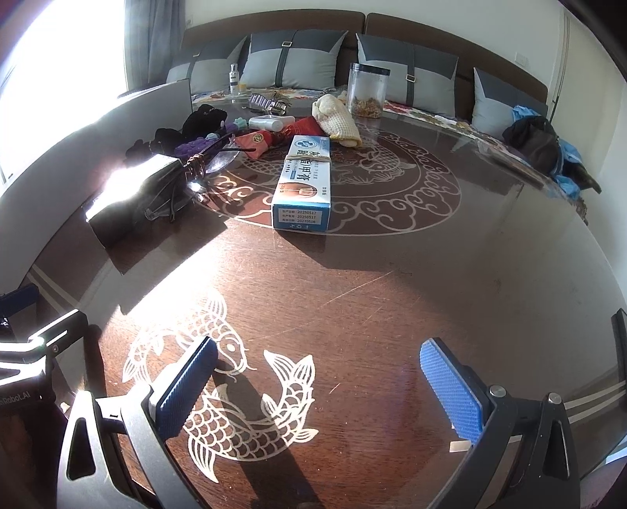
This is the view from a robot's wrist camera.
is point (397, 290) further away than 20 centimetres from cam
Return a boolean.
False
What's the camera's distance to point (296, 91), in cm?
Approx. 92.6 centimetres
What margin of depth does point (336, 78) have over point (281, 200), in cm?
Approx. 85.0 centimetres
